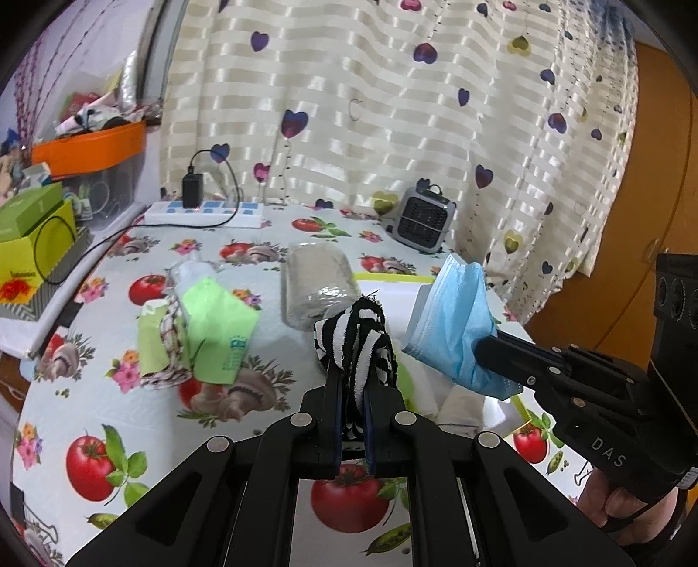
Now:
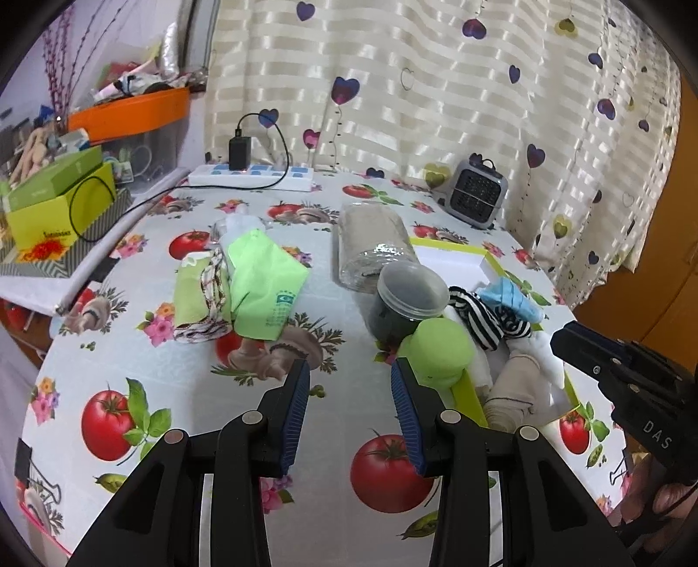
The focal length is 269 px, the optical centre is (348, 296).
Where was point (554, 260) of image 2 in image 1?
[507, 274]
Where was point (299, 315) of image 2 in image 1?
[253, 359]
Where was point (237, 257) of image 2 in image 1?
[192, 305]
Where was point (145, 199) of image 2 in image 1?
[104, 237]
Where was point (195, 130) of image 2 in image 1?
[150, 164]
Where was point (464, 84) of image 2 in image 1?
[413, 110]
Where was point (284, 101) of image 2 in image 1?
[236, 136]
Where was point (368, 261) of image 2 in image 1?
[313, 304]
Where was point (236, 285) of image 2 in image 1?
[192, 332]
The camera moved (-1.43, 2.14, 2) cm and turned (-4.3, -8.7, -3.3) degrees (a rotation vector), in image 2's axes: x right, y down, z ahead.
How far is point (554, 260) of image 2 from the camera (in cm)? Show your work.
Match in image 1: (507, 274)
Lens distortion: too large to triangulate
Estimated depth: about 67.2 cm
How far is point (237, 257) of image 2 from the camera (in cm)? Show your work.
Match in image 1: (192, 305)
Lens distortion: too large to triangulate
Estimated depth: about 26.0 cm
